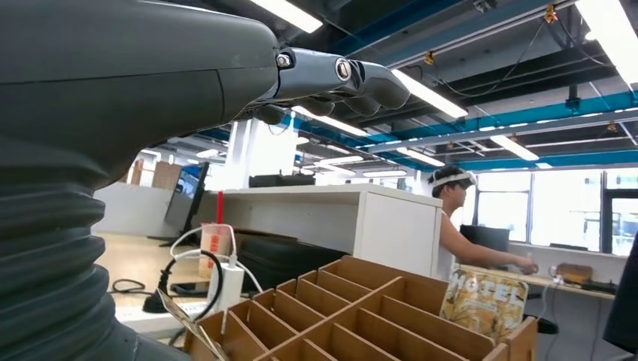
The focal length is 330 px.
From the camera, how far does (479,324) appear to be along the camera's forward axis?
20.0cm

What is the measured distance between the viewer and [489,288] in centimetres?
20.5
